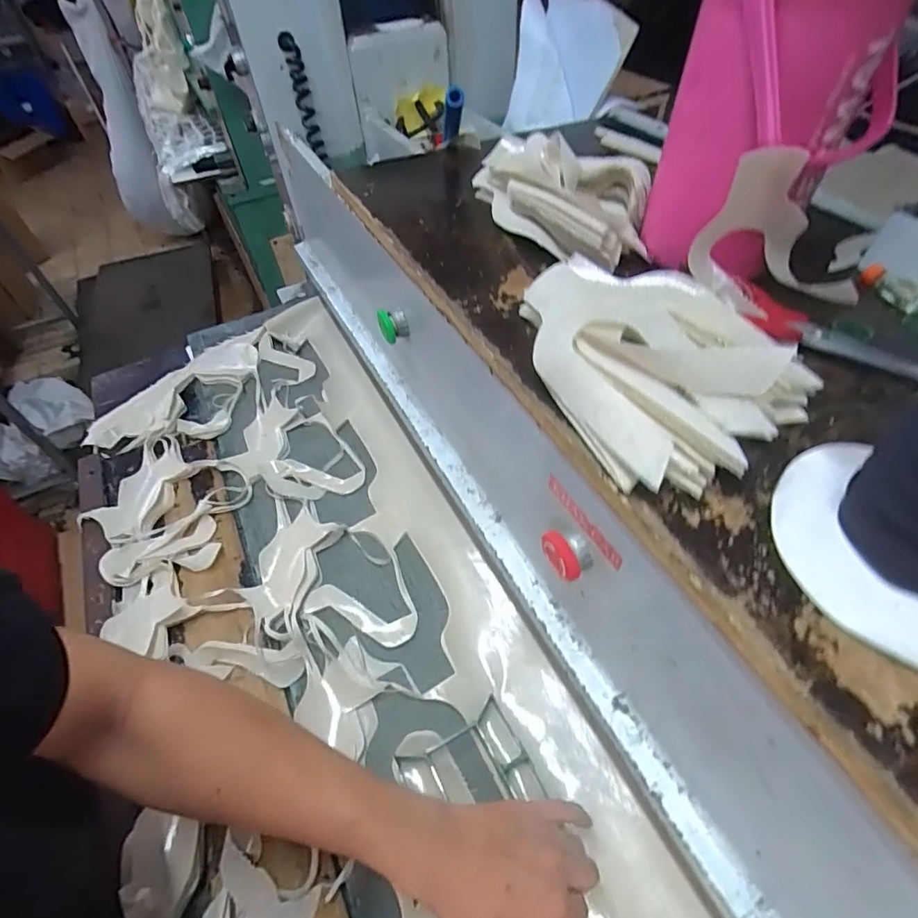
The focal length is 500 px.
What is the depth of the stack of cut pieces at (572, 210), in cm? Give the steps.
Endpoints: (472, 184), (643, 245)
Physical size ≈ 16.9 cm
Apparent size = √((643 - 472)² + (245 - 184)²) = 182 px
Depth = focal length · physical size / apparent size = 500 · 16.9 / 182 = 46.4 cm
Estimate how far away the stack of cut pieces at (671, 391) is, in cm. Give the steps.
Endpoints: (570, 257), (743, 475)
Physical size ≈ 18.1 cm
Apparent size = √((743 - 570)² + (475 - 257)²) = 278 px
Depth = focal length · physical size / apparent size = 500 · 18.1 / 278 = 32.6 cm
